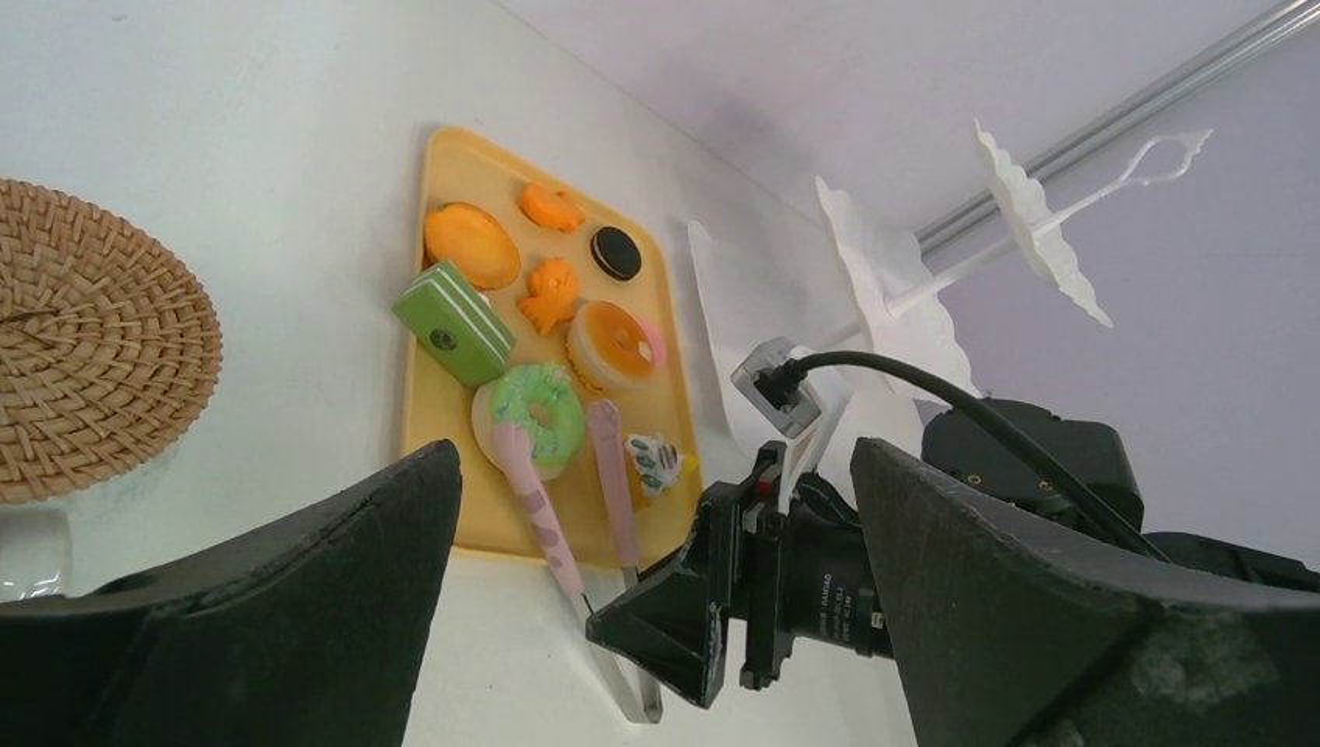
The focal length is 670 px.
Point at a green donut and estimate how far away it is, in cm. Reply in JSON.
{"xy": [530, 388], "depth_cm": 38.3}
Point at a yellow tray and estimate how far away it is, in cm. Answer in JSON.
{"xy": [473, 171], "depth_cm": 47.9}
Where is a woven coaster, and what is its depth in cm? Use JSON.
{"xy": [108, 315], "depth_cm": 19.4}
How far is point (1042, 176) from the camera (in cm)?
88.6
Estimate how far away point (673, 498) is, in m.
0.47
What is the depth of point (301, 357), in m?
0.33
